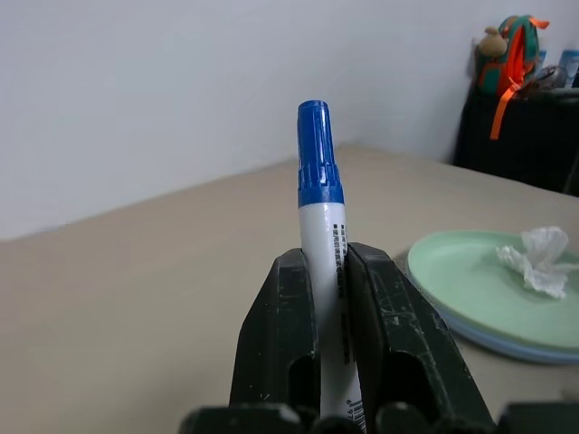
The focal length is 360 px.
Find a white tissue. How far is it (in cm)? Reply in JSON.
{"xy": [545, 243], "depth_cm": 35.0}
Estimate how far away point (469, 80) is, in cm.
117.7
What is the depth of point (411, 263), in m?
0.370
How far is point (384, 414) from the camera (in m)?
0.054
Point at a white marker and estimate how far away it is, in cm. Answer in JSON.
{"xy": [320, 196], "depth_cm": 10.0}
